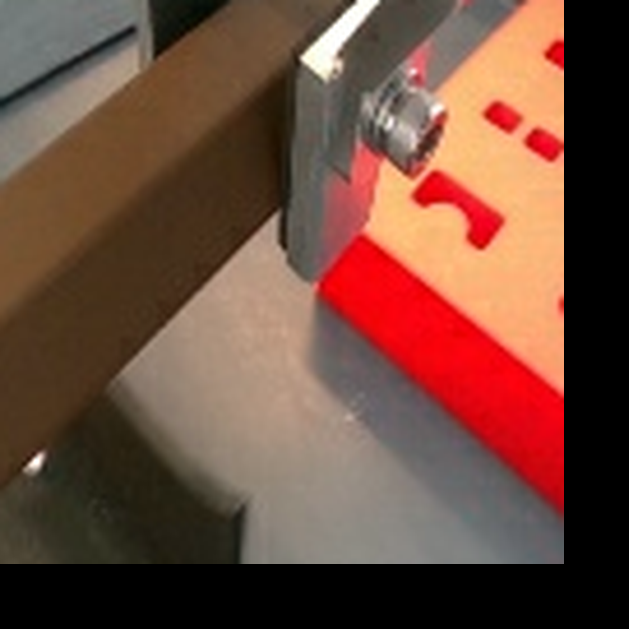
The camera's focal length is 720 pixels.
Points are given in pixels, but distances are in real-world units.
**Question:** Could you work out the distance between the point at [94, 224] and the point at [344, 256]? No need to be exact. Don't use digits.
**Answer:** two hundred sixty millimetres

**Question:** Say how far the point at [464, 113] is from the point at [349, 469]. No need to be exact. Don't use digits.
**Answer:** one hundred sixty-four millimetres

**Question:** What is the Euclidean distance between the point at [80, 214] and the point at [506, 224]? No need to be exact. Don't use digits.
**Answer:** two hundred eighty-five millimetres

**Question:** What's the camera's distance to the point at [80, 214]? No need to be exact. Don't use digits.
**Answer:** one hundred eleven millimetres

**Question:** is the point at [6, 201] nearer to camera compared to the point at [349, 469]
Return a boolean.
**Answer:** true

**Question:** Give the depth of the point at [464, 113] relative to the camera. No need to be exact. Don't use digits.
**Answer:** four hundred three millimetres

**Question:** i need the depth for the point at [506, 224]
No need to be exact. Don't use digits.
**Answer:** three hundred sixty millimetres

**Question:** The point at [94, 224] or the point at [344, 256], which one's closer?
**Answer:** the point at [94, 224]

